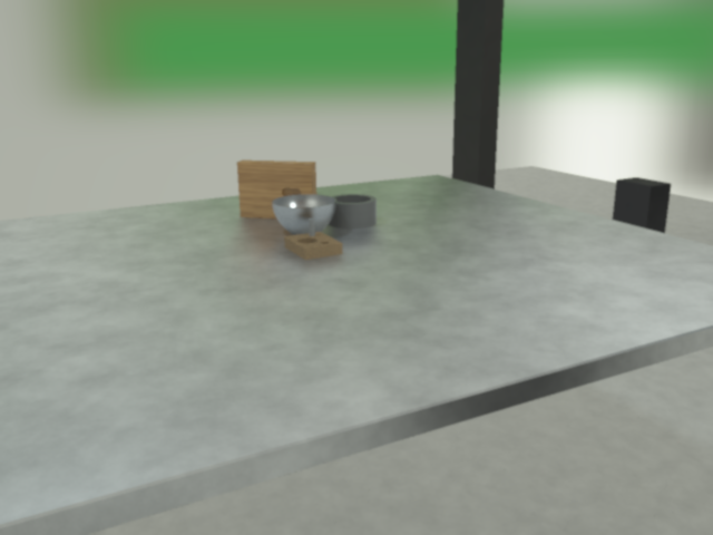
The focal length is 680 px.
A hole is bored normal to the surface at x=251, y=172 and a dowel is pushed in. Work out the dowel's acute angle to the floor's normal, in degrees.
roughly 90 degrees

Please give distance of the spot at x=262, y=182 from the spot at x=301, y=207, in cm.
roughly 20cm

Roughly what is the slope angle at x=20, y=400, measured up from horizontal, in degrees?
roughly 0 degrees

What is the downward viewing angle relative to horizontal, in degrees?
roughly 17 degrees

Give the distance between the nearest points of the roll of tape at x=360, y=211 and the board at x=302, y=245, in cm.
roughly 10cm

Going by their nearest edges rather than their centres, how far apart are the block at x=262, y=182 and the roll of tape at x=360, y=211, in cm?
roughly 3cm

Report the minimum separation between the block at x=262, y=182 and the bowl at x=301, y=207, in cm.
roughly 3cm

